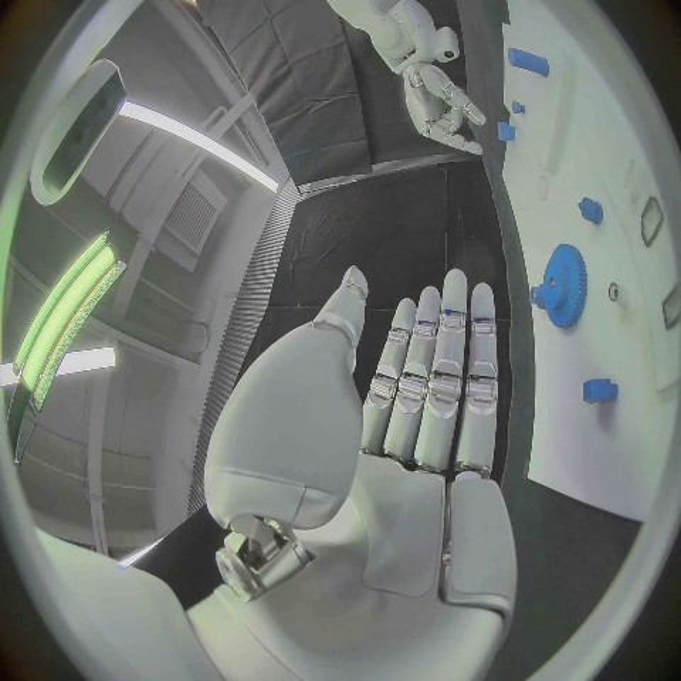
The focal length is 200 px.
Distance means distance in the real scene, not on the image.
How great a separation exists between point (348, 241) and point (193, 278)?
1750 mm

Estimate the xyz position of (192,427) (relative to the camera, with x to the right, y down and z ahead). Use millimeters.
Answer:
(-1331, 605, 1338)

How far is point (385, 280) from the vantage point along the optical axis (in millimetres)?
845

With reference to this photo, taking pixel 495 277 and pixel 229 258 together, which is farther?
pixel 229 258

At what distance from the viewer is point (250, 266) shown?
1.599 metres

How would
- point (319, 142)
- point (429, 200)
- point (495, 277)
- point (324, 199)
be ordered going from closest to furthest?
point (495, 277), point (429, 200), point (319, 142), point (324, 199)

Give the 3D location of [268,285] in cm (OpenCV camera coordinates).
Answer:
(-53.8, -32.8, 132.0)

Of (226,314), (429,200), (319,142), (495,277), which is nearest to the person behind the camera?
(495,277)

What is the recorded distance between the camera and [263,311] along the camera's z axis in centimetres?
126.5

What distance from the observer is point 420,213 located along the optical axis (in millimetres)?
829

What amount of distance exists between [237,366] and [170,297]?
114.5 cm

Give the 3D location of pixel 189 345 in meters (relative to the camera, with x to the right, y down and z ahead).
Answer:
(-1.580, 0.027, 1.624)

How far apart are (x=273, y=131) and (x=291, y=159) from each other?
0.706ft

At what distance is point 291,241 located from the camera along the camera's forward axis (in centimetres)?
131.7

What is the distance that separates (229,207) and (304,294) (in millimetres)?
1771

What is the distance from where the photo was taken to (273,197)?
1.870 m

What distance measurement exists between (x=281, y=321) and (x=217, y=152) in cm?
133.9

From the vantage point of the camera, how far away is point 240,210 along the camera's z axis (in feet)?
6.359

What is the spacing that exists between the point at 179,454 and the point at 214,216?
2044 mm

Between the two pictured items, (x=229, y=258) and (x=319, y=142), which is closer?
(x=319, y=142)

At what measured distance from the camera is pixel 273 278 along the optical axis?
1.318 meters

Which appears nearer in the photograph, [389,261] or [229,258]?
[389,261]

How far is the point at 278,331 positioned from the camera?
111.0 centimetres
